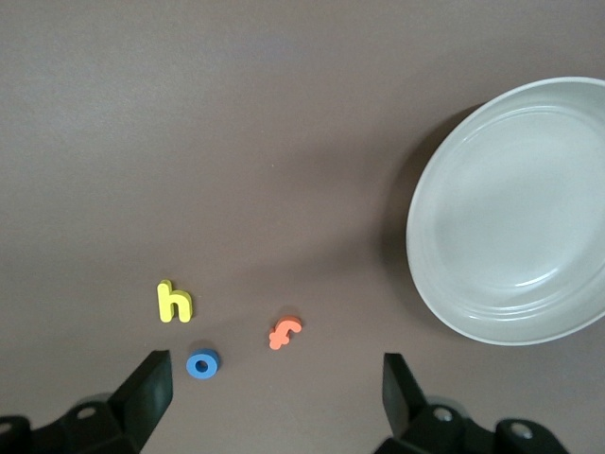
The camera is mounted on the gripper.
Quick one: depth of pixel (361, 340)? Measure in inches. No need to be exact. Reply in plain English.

The camera is 12 inches from pixel (361, 340).

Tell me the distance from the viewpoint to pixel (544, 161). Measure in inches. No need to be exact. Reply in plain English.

Maybe 11 inches.

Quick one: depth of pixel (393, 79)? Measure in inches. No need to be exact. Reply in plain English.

Maybe 10 inches.

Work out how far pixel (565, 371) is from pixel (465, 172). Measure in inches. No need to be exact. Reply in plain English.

They're about 9 inches apart.

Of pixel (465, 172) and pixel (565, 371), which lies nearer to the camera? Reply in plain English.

pixel (465, 172)

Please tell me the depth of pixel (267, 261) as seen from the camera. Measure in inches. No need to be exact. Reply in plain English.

That's 11 inches.

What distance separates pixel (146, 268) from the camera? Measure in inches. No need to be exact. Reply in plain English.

Estimated at 11 inches.

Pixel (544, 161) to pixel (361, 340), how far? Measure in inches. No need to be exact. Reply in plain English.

Around 8 inches, point to point.

